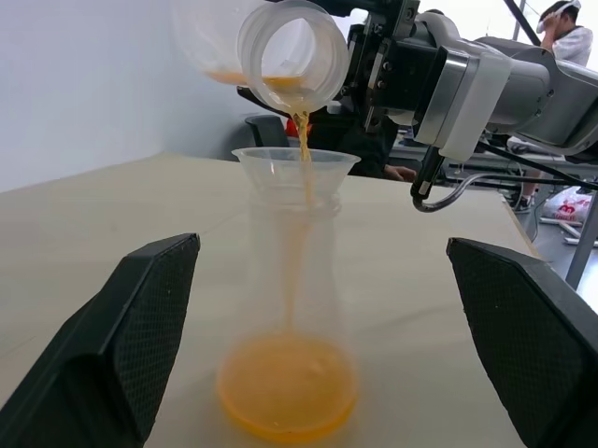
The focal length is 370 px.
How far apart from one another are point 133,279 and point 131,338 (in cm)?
1.1

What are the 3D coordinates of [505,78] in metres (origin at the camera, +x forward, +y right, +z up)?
(0.162, 0.092, 0.065)

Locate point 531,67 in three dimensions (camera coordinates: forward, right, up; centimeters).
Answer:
(21.1, 13.5, 9.2)

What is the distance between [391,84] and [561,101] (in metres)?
0.124

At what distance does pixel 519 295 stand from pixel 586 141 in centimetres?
22.8

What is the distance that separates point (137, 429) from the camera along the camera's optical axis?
0.065 m

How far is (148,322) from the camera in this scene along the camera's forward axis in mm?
68

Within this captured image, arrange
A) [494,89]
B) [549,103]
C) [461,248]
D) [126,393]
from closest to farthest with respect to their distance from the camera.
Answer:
1. [126,393]
2. [461,248]
3. [494,89]
4. [549,103]

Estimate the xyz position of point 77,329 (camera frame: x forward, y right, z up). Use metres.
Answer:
(0.059, -0.036, -0.017)

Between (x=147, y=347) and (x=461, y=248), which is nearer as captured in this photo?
(x=147, y=347)

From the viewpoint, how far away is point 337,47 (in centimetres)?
17.4

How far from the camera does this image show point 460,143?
0.175 m

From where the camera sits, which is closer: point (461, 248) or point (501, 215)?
point (461, 248)

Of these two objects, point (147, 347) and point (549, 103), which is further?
point (549, 103)

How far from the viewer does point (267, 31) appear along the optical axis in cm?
16.1

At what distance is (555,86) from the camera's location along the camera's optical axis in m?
0.222

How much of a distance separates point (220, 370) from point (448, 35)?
0.238m

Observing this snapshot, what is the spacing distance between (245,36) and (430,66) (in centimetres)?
9.0

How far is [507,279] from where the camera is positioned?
74mm

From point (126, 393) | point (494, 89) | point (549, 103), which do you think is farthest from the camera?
point (549, 103)

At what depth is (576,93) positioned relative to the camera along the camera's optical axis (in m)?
0.225

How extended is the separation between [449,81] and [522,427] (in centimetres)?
15.0

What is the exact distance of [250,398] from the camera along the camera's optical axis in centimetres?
22.6
